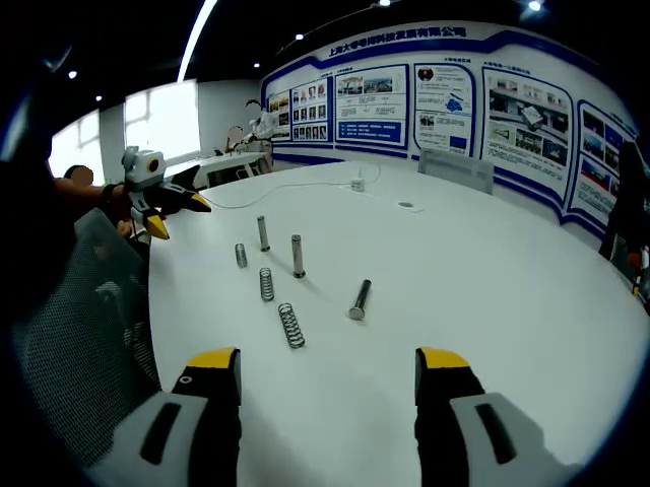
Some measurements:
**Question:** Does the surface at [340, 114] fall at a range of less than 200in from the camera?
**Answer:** Yes.

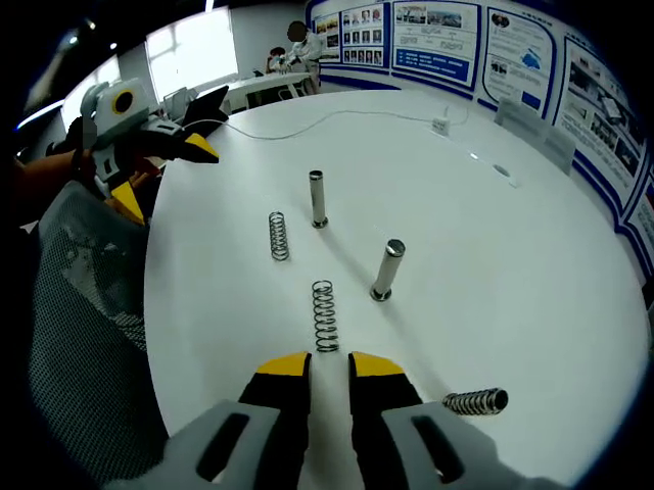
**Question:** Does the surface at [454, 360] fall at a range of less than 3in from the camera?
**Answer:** No.

